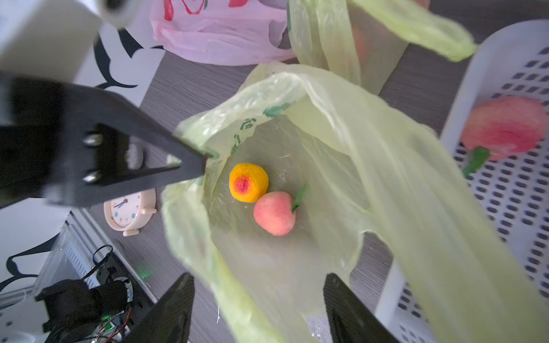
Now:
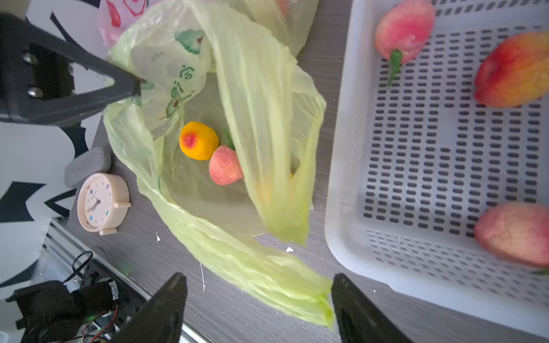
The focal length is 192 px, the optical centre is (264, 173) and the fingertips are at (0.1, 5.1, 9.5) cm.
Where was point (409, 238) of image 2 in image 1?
out of view
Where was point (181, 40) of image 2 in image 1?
[268, 112]
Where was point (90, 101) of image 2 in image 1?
[150, 183]
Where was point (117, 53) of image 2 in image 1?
[192, 132]
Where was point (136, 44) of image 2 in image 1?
[220, 129]
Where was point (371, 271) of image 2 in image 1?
out of view
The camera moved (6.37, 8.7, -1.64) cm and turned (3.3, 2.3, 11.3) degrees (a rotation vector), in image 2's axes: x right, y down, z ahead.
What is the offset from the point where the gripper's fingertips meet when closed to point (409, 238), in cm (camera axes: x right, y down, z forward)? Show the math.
In image 1: out of view, so can't triangulate
Depth by eye ≈ 24.4 cm
Right of the camera ≈ 18.4 cm
Down from the camera ≈ 7.7 cm
From the fingertips = (right, down, depth) - fingertips = (18.4, 7.7, 24.4) - (0.1, 5.1, 9.5) = (18.3, 2.6, 14.9) cm
Is that point where the fingertips would close? no
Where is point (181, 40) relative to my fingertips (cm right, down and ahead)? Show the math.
In image 1: (268, 112)
Lens distortion: small
Without the rotation = (268, 112) rotated by (-3.3, -2.3, -11.3) degrees = (250, 125)
Shift in y = 125 - 40 = 85 px
Pixels from centre = 125 - 173 = -48 px
Depth = (focal length · move down - pixels from centre · move ahead) / shift = (192 · 8.7 - (-48) · (-1.64)) / 85 = (1670.4 - 78.72) / 85 = 1591.68 / 85 = 18.7 cm
Right of the camera ≈ -8.0 cm
Down from the camera ≈ -12.1 cm
From the fingertips = (right, down, depth) - fingertips = (-8.0, -12.1, 18.7) - (0.1, 5.1, 9.5) = (-8.1, -17.2, 9.2) cm
Is that point where the fingertips would close? no
